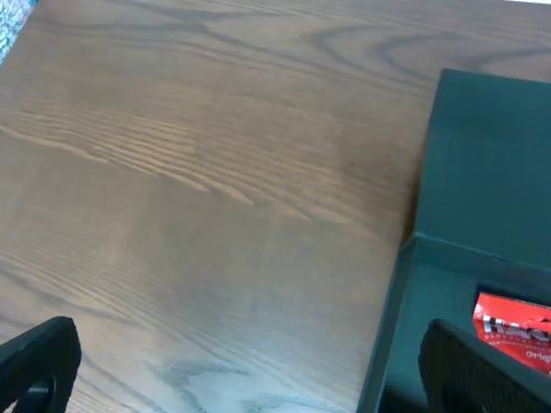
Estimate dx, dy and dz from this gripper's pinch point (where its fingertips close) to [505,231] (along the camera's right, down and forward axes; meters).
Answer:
(0.215, -0.012, 0.256)

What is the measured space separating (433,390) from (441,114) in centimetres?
43.3

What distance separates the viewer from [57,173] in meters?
0.516

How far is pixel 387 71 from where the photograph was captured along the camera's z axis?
49.2cm

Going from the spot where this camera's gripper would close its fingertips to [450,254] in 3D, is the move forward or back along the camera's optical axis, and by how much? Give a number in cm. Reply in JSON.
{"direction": "forward", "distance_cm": 26.6}

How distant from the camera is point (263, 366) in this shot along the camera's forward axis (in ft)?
1.324

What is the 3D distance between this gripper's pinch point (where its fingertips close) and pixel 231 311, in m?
0.345

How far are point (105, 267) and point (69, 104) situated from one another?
27.2cm

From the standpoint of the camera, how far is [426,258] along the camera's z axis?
392 mm

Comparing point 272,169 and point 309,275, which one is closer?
point 309,275

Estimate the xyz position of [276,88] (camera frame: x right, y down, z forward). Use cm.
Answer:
(-0.1, -16.0, 50.7)

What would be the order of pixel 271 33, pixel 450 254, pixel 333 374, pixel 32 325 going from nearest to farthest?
pixel 450 254, pixel 333 374, pixel 32 325, pixel 271 33

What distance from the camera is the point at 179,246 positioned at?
45.7 cm

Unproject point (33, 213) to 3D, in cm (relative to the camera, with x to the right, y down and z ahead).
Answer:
(-34.5, 1.1, 50.1)

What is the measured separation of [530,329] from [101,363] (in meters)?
0.456

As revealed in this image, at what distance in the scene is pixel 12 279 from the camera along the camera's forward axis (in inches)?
18.71

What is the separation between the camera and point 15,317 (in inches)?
18.05

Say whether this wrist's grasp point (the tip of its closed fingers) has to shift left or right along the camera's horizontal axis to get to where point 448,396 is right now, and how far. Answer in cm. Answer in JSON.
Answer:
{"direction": "right", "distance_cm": 4.7}

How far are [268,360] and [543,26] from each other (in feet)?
1.704

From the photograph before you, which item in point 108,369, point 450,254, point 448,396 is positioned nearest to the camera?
point 448,396

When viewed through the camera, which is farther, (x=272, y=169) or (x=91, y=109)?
(x=91, y=109)

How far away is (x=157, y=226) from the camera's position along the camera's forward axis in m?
0.469

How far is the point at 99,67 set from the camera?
56.6 centimetres

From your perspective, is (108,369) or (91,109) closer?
(108,369)

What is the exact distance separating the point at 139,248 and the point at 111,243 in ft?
0.134

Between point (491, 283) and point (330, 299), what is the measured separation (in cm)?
16.3

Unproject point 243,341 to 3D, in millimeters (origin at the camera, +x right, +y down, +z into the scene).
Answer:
(-36, 151, 414)
